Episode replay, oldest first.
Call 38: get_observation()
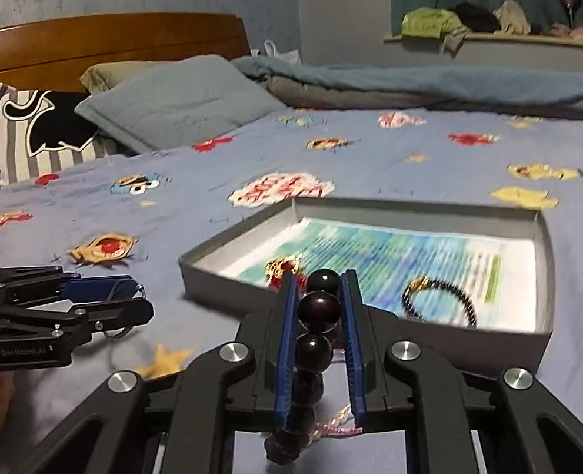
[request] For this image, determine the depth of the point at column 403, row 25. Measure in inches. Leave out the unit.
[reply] 77.6
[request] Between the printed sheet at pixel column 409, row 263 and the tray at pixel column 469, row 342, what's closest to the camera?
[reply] tray
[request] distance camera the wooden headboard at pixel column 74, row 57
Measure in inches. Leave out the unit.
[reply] 42.0
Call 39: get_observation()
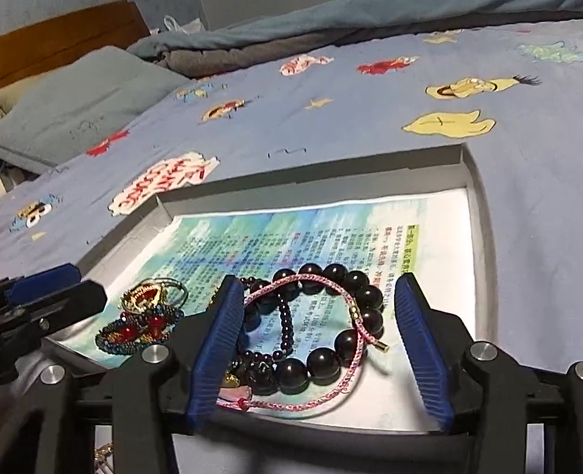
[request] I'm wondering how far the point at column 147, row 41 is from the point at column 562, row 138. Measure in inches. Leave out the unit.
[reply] 59.8
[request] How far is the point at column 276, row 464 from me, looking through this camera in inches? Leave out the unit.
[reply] 4.9
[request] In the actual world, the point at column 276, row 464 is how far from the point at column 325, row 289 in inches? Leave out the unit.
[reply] 4.1
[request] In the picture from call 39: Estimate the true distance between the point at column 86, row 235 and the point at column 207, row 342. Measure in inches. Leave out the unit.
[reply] 15.3
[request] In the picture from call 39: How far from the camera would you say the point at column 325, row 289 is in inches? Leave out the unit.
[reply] 8.1
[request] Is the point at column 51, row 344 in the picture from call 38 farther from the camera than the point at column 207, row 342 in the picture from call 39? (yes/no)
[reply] yes
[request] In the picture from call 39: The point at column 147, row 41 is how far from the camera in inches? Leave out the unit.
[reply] 49.9
